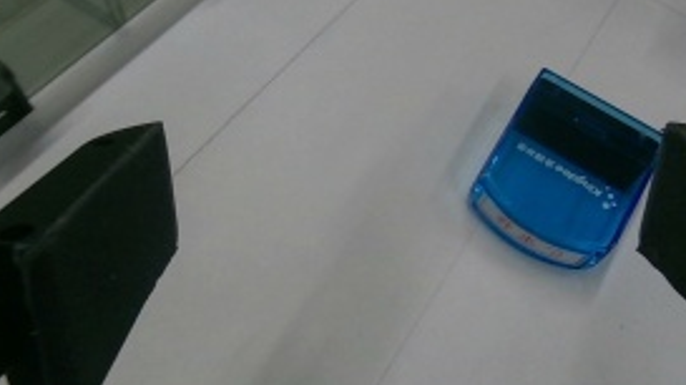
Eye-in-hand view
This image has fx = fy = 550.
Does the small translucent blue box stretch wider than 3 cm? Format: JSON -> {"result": true}
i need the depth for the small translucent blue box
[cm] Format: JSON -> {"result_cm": 17.7}
